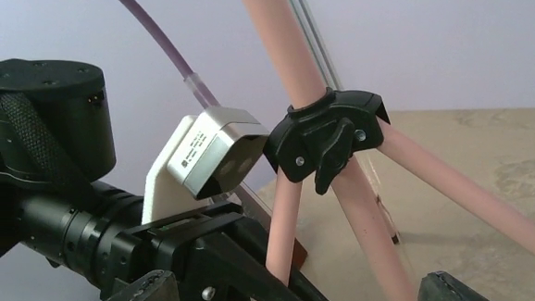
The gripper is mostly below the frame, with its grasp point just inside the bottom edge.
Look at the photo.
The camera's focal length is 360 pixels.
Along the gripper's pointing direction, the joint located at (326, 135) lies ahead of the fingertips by 9 centimeters.
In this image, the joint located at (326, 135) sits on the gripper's right.
